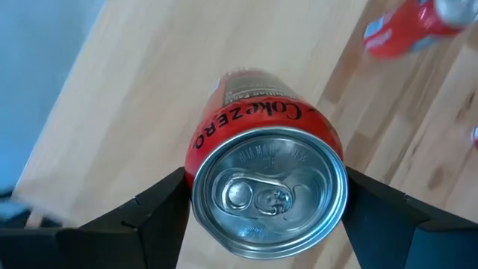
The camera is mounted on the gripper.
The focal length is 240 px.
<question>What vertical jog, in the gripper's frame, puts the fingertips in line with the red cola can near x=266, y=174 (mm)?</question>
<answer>16 mm up.</answer>
